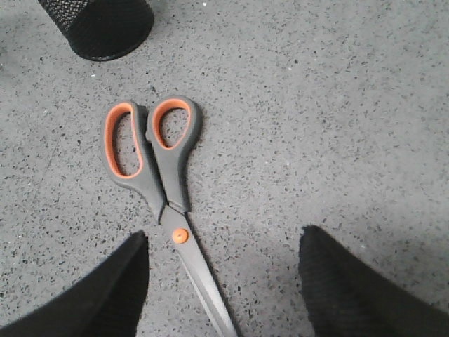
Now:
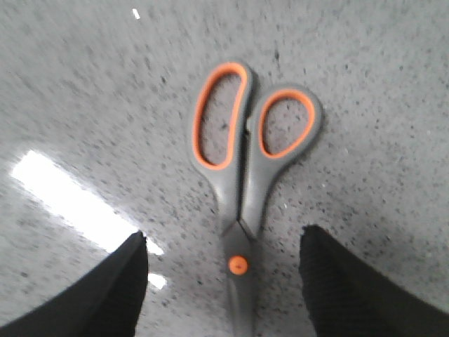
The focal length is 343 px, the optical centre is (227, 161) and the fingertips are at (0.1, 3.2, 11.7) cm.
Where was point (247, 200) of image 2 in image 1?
[167, 186]
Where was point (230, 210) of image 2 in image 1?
[157, 199]
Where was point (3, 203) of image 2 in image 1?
out of view
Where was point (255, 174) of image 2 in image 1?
[164, 164]
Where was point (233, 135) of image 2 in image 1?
[138, 146]
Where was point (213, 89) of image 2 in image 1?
[117, 130]
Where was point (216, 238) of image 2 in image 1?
[159, 228]
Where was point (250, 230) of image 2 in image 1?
[180, 207]
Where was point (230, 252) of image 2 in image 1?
[170, 230]
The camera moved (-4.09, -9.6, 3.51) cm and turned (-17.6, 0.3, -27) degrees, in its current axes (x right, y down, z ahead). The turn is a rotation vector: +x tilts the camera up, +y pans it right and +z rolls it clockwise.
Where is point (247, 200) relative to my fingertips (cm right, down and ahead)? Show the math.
Same point in image 1: (167, 186)
Lens distortion: small
With the camera's turn undone = (167, 186) rotated by (17.6, -0.3, 27) degrees = (183, 51)
Shift in y = 51 − 200 = -149 px
Pixels from centre = 51 − 161 = -110 px
Depth = (focal length × move down − pixels from centre × move ahead) / shift = (343 × (-9.6) − (-110) × 3.51) / (-149) = (-3292.8 − (-386.1)) / (-149) = -2906.7 / (-149) = 19.5 cm
Right of the camera = (x − centre x) × depth / focal length = (247 − 227) × 19.5 / 343 = 1.1 cm
Down from the camera = (y − centre y) × depth / focal length = (200 − 161) × 19.5 / 343 = 2.2 cm
From the fingertips = (right, down, depth) − fingertips = (1.1, 2.2, 19.5) − (0.1, 3.2, 11.7) = (1.0, -1.0, 7.8) cm
Would the fingertips close on that exact spot? no
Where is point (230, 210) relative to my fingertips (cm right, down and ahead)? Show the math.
Same point in image 1: (157, 199)
Lens distortion: small
With the camera's turn undone = (157, 199) rotated by (17.6, -0.3, 27) degrees = (168, 59)
Shift in y = 59 − 210 = -151 px
Pixels from centre = 59 − 161 = -102 px
Depth = (focal length × move down − pixels from centre × move ahead) / shift = (343 × (-9.6) − (-102) × 3.51) / (-151) = (-3292.8 − (-358.02)) / (-151) = -2934.78 / (-151) = 19.4 cm
Right of the camera = (x − centre x) × depth / focal length = (230 − 227) × 19.4 / 343 = 0.2 cm
Down from the camera = (y − centre y) × depth / focal length = (210 − 161) × 19.4 / 343 = 2.8 cm
From the fingertips = (right, down, depth) − fingertips = (0.2, 2.8, 19.4) − (0.1, 3.2, 11.7) = (0.1, -0.4, 7.7) cm
Would the fingertips close on that exact spot? no
